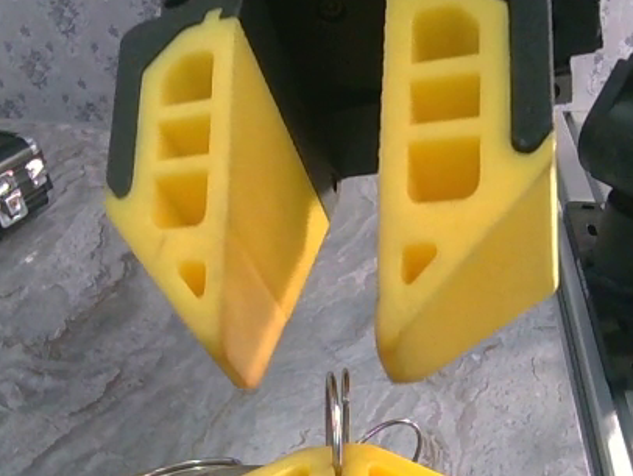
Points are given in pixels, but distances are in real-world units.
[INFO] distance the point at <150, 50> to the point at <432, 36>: 5.3 cm.
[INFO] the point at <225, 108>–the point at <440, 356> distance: 5.5 cm.
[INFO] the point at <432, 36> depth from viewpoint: 10.2 cm.
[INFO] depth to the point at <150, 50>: 11.8 cm.
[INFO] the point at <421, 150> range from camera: 9.3 cm.
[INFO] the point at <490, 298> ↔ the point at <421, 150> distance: 2.5 cm.
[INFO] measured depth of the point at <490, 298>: 9.2 cm.
